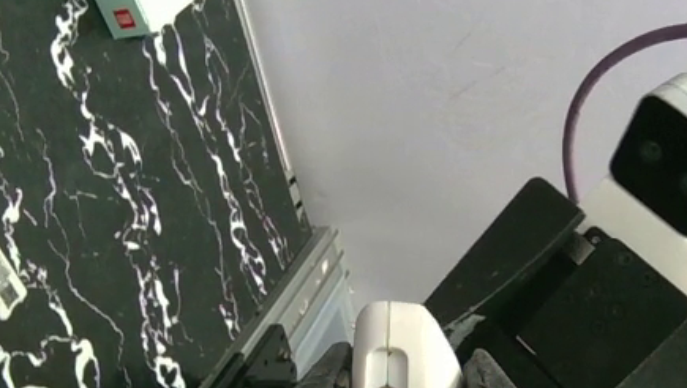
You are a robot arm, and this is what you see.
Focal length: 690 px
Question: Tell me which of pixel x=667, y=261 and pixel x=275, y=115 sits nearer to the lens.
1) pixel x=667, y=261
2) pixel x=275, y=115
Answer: 1

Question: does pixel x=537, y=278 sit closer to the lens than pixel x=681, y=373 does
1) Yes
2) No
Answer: 2

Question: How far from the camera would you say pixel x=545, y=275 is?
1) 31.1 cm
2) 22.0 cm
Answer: 2

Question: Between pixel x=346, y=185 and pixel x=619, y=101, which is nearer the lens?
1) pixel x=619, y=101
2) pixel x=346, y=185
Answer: 1

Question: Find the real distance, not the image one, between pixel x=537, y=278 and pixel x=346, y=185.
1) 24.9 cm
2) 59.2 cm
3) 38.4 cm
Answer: 2

